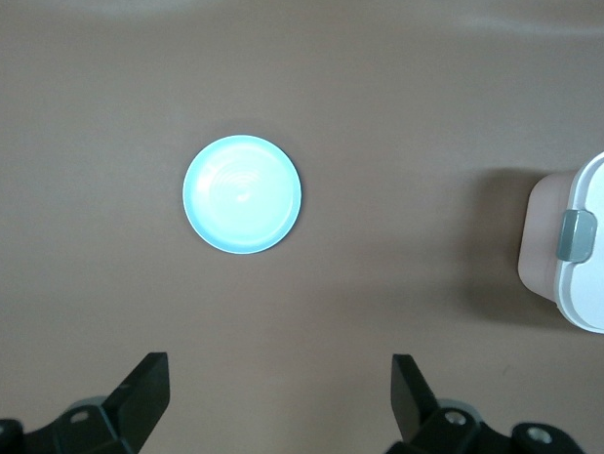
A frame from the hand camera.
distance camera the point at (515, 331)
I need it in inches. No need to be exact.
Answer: 25in
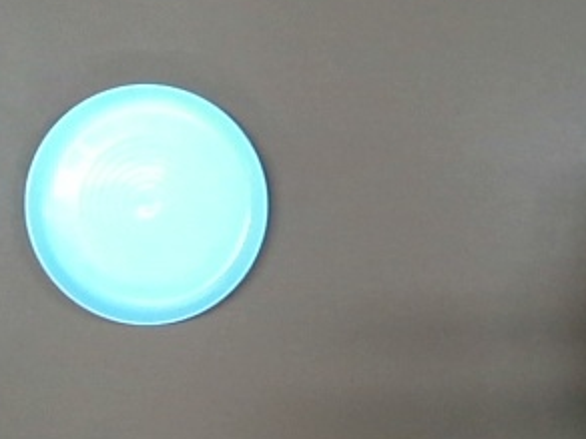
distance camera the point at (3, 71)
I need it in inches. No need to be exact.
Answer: 24in
